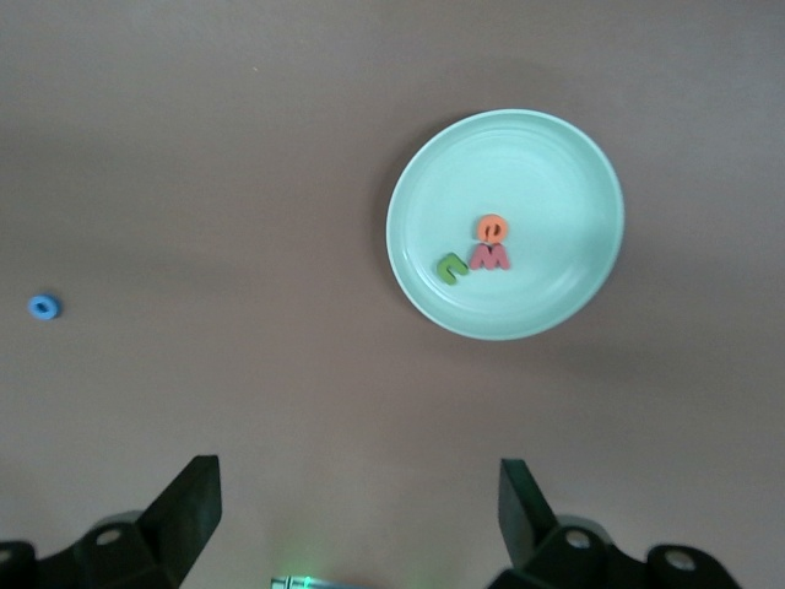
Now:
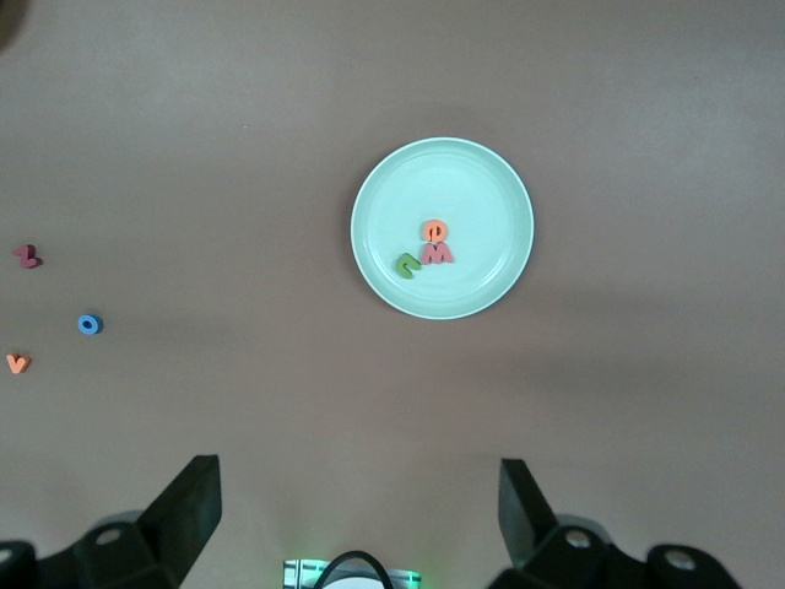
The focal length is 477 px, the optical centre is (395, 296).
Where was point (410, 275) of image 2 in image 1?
[453, 280]
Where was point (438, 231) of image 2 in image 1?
[497, 230]
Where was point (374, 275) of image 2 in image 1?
[410, 279]
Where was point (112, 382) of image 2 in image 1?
[74, 376]
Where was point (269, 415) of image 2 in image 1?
[265, 426]
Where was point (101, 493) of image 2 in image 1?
[62, 496]
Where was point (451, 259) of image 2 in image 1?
[508, 265]
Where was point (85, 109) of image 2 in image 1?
[30, 22]
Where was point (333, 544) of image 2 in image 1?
[327, 561]
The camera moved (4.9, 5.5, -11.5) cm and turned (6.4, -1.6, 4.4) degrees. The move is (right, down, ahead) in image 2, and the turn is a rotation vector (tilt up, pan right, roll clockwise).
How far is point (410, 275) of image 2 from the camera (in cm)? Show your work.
In image 1: (453, 280)
Lens distortion: small
With the camera's turn undone = (453, 280) rotated by (-6.4, 1.6, -4.4) degrees = (467, 328)
Disparity in x = 467 - 410 = 57 px
Pixels from centre = 467 - 395 = 72 px
Depth = (focal length * move right - pixels from centre * move ahead) / disparity = (477 * 4.9 - 72 * (-11.5)) / 57 = (2337.3 - (-828)) / 57 = 3165.3 / 57 = 55.5 cm
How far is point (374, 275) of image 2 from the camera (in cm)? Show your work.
In image 1: (410, 279)
Lens distortion: small
With the camera's turn undone = (410, 279) rotated by (-6.4, 1.6, -4.4) degrees = (424, 331)
Disparity in y = 331 - 275 = 56 px
Pixels from centre = 331 - 296 = 35 px
Depth = (focal length * move down - pixels from centre * move ahead) / disparity = (477 * 5.5 - 35 * (-11.5)) / 56 = (2623.5 - (-402.5)) / 56 = 3026 / 56 = 54.0 cm
